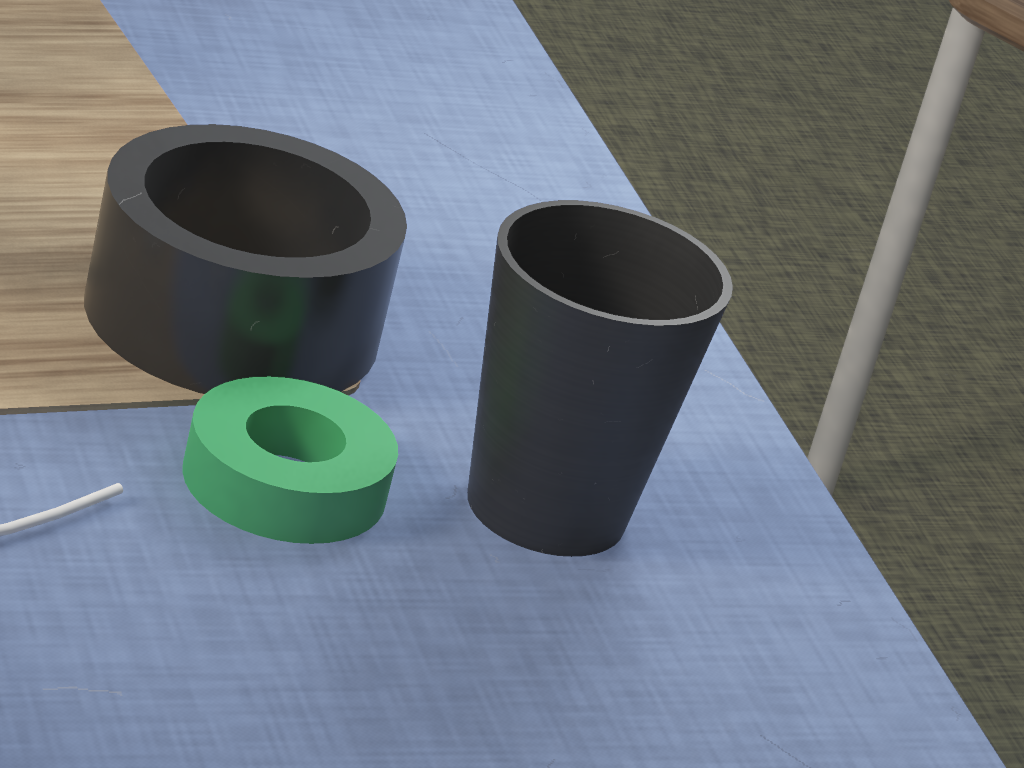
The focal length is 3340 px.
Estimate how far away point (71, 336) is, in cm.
109.4
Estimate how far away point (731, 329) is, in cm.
287.6
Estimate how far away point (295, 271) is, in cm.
106.5
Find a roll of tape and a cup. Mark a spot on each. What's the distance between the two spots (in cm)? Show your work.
Roll of tape: pixel (232, 296), depth: about 106.3 cm
Cup: pixel (585, 368), depth: about 100.7 cm
Offset in the image plane: about 11.4 cm
Depth offset = 106.3 - 100.7 = 5.6 cm
Straight-line distance = sqrt(offset in the image plane^2 + depth offset^2) = sqrt(11.4^2 + 5.6^2) = 12.7 cm
